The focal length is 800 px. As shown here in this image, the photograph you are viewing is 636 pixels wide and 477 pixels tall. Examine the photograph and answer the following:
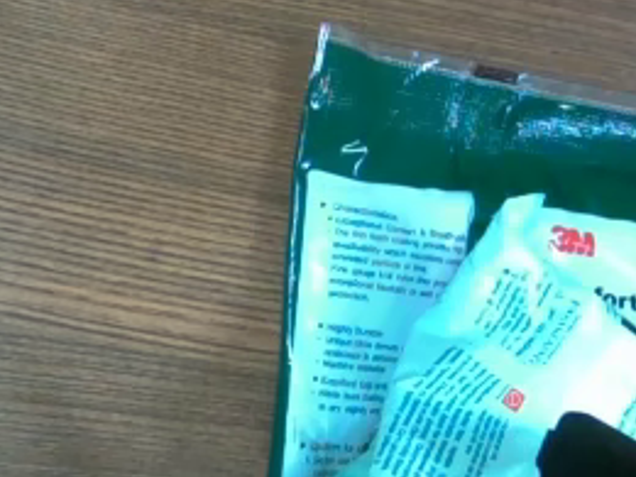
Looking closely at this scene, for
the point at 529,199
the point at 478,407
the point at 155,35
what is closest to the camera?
the point at 478,407

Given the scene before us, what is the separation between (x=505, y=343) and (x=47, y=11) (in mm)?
160

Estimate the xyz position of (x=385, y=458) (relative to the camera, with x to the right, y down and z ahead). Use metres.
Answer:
(0.015, 0.055, 0.212)

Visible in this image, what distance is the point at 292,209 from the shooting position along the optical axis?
0.797 feet

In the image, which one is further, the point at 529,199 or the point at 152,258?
the point at 529,199

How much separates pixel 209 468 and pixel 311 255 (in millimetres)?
69

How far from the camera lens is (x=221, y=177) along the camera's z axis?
0.798ft

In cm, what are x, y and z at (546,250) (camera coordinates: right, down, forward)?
(6.6, 0.3, 26.0)

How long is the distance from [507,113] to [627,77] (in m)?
0.05

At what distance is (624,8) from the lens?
30.0 centimetres

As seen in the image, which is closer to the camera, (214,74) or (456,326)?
(456,326)

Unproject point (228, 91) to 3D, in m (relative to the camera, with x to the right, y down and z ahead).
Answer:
(-0.028, -0.046, 0.246)

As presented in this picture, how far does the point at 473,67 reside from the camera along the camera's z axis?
0.907ft

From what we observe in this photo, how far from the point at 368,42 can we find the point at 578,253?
91 mm

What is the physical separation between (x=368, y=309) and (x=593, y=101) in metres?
0.11

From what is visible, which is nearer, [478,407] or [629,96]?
[478,407]

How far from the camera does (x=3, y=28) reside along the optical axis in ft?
0.73

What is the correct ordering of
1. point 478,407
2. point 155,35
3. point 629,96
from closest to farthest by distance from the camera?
point 478,407
point 155,35
point 629,96

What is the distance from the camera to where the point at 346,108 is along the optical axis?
0.829 feet

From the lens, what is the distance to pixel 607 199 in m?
0.28

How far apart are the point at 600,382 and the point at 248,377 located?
3.64 inches

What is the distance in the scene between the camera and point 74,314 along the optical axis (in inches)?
8.81

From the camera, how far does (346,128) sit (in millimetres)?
251
